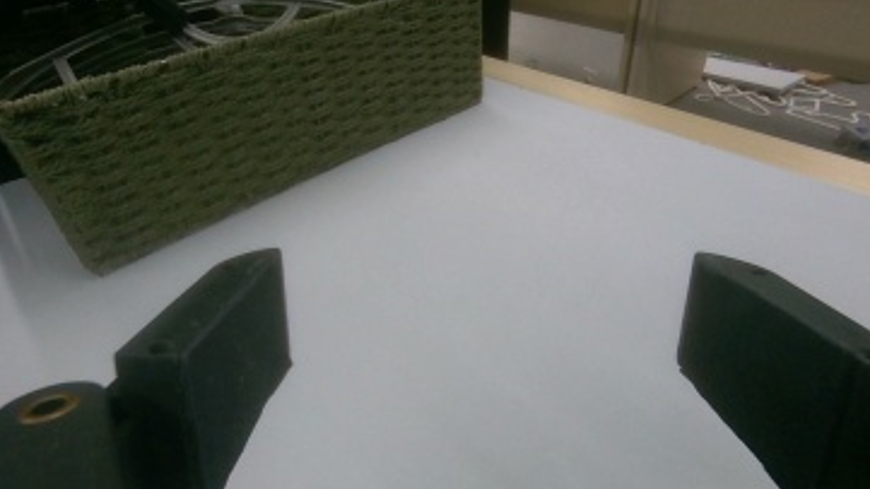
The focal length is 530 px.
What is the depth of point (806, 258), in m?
0.319
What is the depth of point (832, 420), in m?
0.067
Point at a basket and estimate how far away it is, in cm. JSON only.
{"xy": [157, 145], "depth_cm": 33.7}
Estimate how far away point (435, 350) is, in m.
0.280
